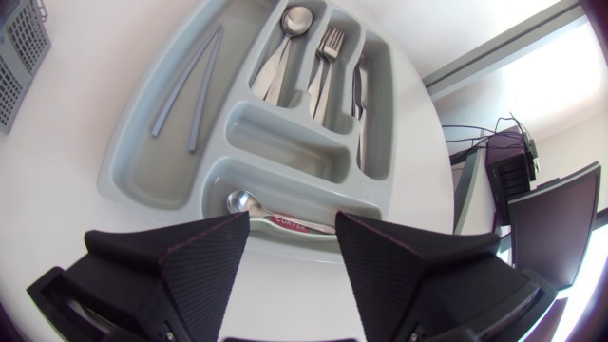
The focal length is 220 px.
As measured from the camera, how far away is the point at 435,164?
1.275 ft

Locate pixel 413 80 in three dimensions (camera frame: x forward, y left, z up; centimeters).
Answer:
(44.3, -28.8, 19.4)

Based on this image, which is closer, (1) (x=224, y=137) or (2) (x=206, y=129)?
(1) (x=224, y=137)

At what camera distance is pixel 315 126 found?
0.673ft

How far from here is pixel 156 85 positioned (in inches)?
6.36

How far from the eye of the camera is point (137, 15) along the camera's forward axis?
18.7cm

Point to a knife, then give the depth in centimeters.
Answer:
[360, 90], 31.1 centimeters

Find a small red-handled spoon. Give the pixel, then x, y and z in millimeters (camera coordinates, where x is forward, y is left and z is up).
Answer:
(249,203), at (195, 43, -41)

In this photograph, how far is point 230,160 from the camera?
169 millimetres

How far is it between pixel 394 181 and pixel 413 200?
0.059 m

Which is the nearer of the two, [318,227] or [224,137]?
[224,137]

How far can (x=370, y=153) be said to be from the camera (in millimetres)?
268

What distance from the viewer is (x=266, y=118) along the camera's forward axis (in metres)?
0.193

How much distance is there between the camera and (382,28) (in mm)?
458

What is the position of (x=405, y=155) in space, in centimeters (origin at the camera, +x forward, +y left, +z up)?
(34.0, -19.0, 0.8)

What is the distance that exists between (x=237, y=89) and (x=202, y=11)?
11.5 cm

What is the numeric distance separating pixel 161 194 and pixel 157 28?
0.211 m

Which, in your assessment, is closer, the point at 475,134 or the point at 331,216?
the point at 331,216

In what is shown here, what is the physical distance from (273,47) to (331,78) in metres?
0.092
